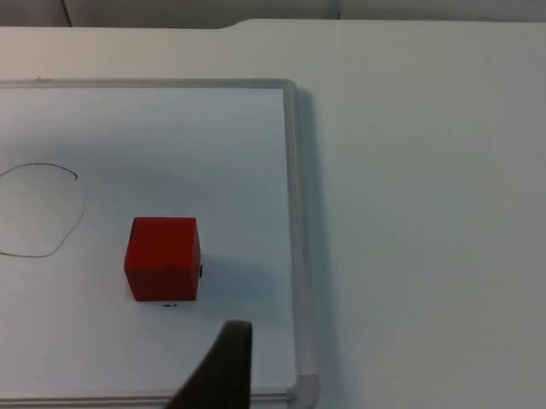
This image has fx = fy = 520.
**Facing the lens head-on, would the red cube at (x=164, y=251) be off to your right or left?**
Right

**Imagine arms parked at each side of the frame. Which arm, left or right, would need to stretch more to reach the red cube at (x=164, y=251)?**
Right

